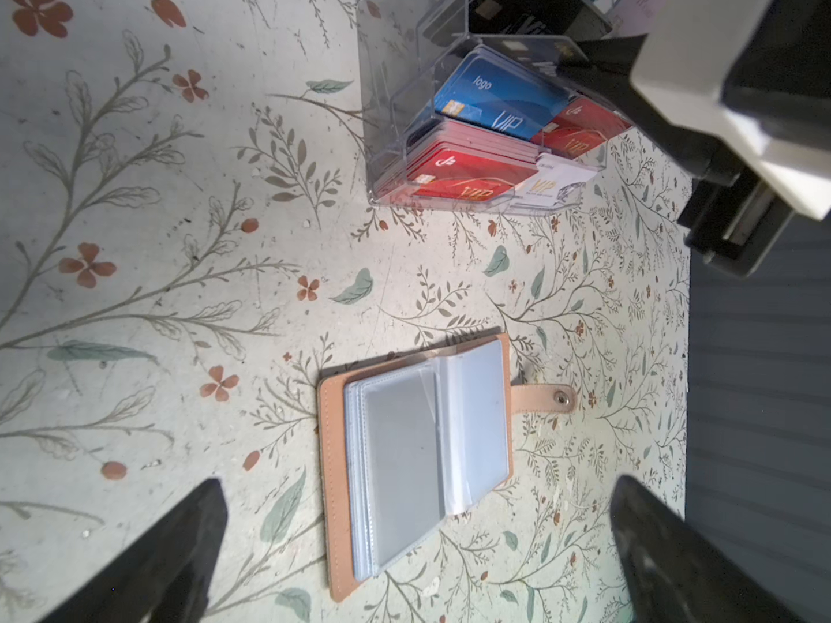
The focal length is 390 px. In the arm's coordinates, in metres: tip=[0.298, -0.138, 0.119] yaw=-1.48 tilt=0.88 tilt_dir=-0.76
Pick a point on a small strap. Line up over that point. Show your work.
Small strap: at (532, 398)
Where the gripper would land: (247, 414)
Error right in the picture ≈ 0.213 m
Error up in the picture ≈ -0.022 m, after correcting for the viewing angle (in raw pixels, the point is above the landing spot)
Picture right, in the arm's axes = (cos(yaw), sin(yaw)) = (cos(-1.48), sin(-1.48)) = (0.091, -0.996)
Picture up, in the arm's axes = (-sin(yaw), cos(yaw)) = (0.996, 0.091)
Move = error right × picture right + error up × picture up = 0.213 × (0.091, -0.996) + (-0.022) × (0.996, 0.091) = (-0.003, -0.214) m
Target = tip + move = (0.298, -0.138) + (-0.003, -0.214) = (0.295, -0.352) m
Distance to move = √((-0.003)² + (-0.214)²) = 0.214 m
Lined up before moving (within 0.02 m)? 0.214 ≥ 0.02, so no
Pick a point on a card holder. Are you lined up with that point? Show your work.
Card holder: at (413, 415)
Where the gripper would land: (247, 414)
Error right in the picture ≈ 0.090 m
Error up in the picture ≈ -0.014 m
Picture right, in the arm's axes = (cos(yaw), sin(yaw)) = (cos(-1.48), sin(-1.48)) = (0.091, -0.996)
Picture up, in the arm's axes = (-sin(yaw), cos(yaw)) = (0.996, 0.091)
Move = error right × picture right + error up × picture up = 0.090 × (0.091, -0.996) + (-0.014) × (0.996, 0.091) = (-0.006, -0.091) m
Target = tip + move = (0.298, -0.138) + (-0.006, -0.091) = (0.292, -0.229) m
Distance to move = √((-0.006)² + (-0.091)²) = 0.091 m
Lined up (within 0.02 m)? 0.091 ≥ 0.02, so no
